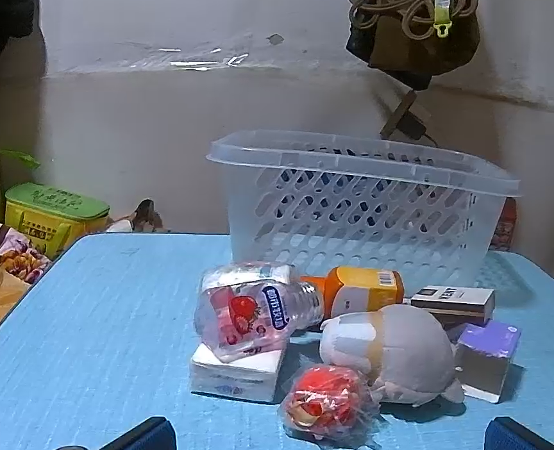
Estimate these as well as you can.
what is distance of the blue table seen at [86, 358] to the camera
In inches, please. Approx. 12.3 in
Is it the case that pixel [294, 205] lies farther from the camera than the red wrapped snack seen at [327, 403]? Yes
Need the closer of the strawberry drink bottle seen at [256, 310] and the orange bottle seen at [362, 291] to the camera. The strawberry drink bottle
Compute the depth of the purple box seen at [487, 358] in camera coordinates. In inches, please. Approx. 10.8 in
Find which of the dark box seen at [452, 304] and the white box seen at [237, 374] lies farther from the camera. The dark box
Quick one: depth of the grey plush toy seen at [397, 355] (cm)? Approx. 26.0 cm
